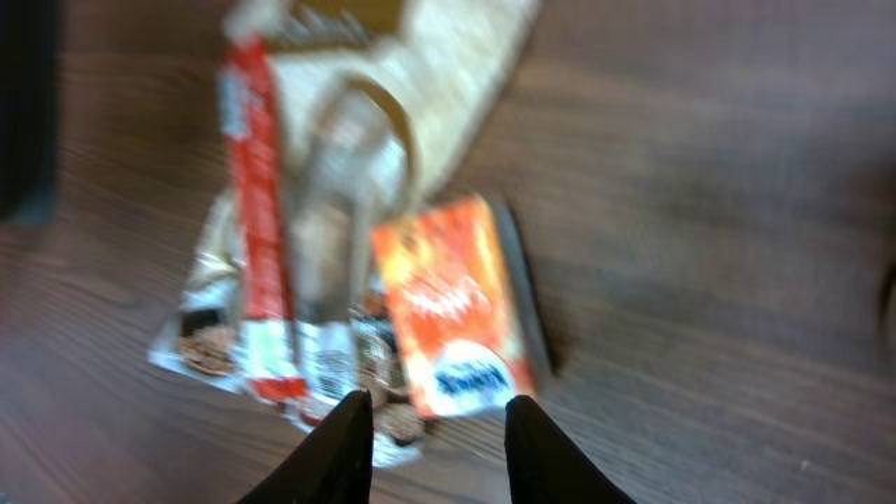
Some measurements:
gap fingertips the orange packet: 69 millimetres.
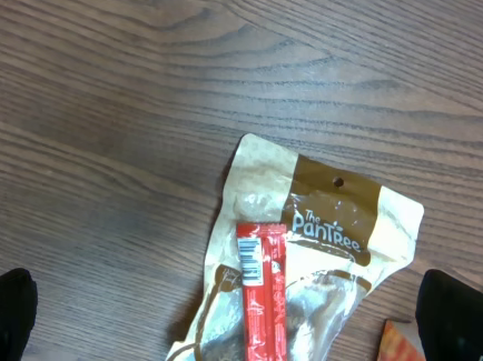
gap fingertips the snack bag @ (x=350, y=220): 186 millimetres.
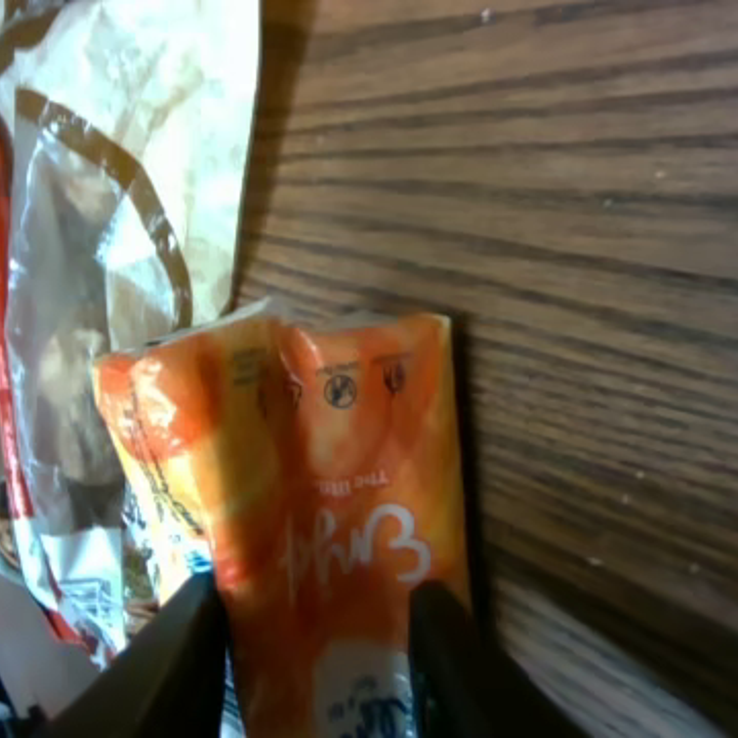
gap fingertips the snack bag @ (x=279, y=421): 31 millimetres.
